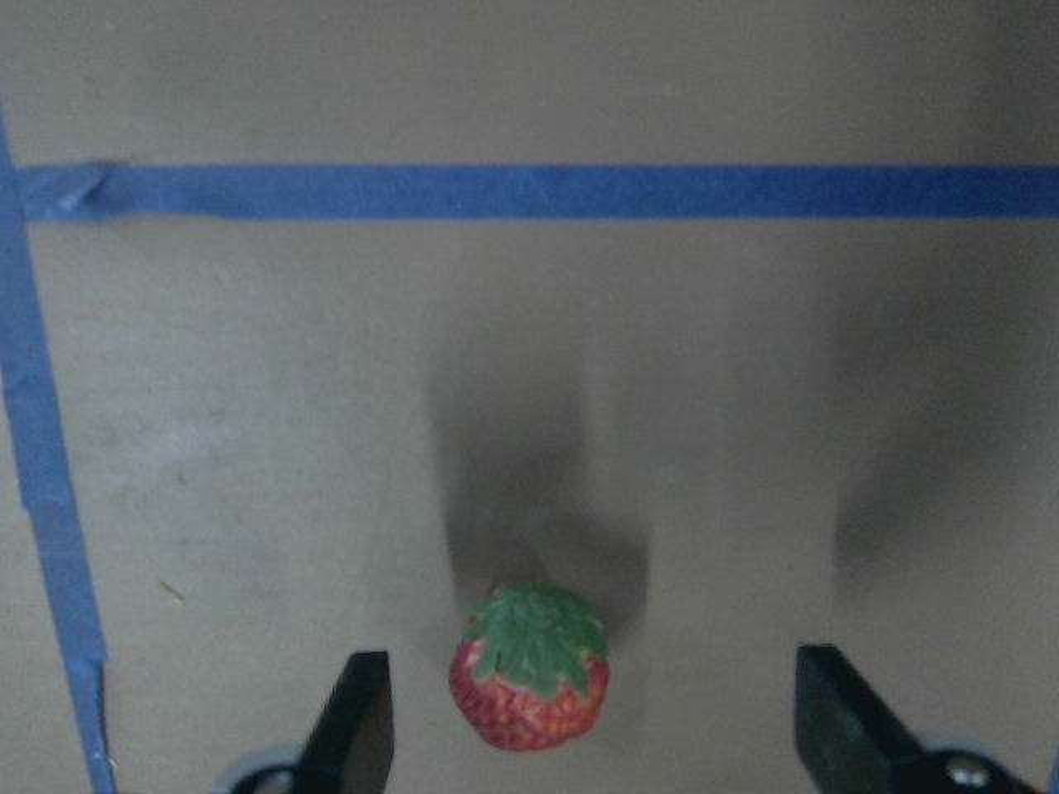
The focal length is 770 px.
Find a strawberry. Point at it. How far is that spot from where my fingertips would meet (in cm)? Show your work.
Where the fingertips would meet: pixel (590, 675), depth ≈ 16.0 cm
Strawberry: pixel (531, 670), depth ≈ 14.5 cm
Forward = object depth − fingertip depth = 14.5 − 16.0 = -1.5 cm
Right of the fingertips ≈ -1.2 cm
Down from the fingertips ≈ -0.6 cm
Straight-line distance = √(forward² + right² + down²) = √((-1.5)² + (-1.2)² + (-0.6)²) = 2.0 cm
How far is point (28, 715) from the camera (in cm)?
17.6
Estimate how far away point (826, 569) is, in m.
0.173
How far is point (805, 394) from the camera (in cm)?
15.9
